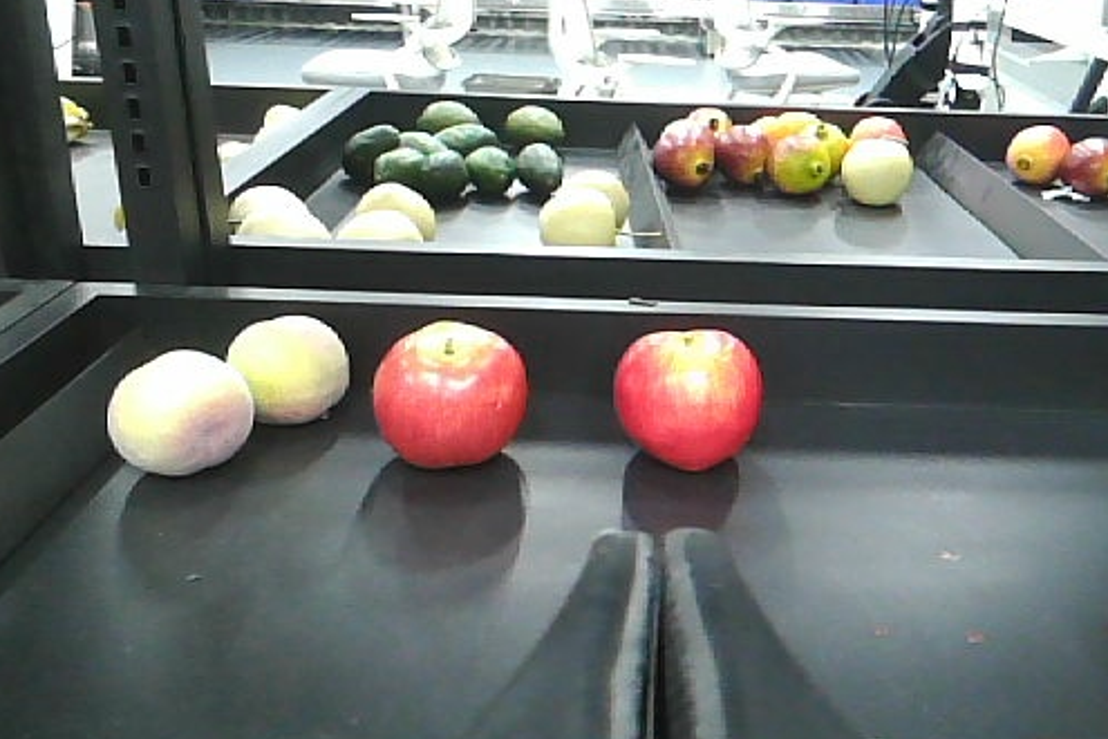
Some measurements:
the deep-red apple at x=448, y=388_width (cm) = 9.7
